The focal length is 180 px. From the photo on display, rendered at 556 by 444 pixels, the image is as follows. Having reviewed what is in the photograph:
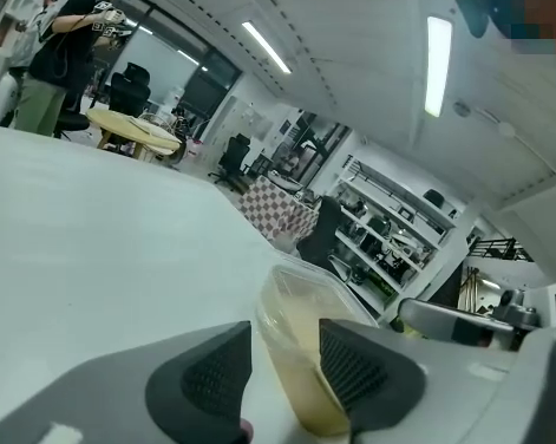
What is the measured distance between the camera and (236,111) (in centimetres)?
408.1

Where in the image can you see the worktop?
(57, 233)

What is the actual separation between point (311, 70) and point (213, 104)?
2.672 metres

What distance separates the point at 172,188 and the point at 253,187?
1804 millimetres

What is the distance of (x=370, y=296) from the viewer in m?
2.661

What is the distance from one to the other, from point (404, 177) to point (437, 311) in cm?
757.5

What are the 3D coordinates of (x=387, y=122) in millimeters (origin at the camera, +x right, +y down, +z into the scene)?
(2108, -1993, 2933)

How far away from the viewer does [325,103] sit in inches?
148.84

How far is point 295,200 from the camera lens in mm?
1830

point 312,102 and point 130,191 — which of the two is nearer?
point 130,191

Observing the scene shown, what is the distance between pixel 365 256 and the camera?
9.121ft

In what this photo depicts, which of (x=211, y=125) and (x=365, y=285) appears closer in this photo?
(x=365, y=285)

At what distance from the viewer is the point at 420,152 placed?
2.871 meters

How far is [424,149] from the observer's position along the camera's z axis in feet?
9.001

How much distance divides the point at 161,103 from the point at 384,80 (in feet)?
14.872

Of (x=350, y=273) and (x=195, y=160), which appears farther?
(x=195, y=160)

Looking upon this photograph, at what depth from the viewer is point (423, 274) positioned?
7.306 ft

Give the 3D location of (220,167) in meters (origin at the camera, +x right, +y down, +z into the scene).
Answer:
(-1.540, -1.473, 4.621)
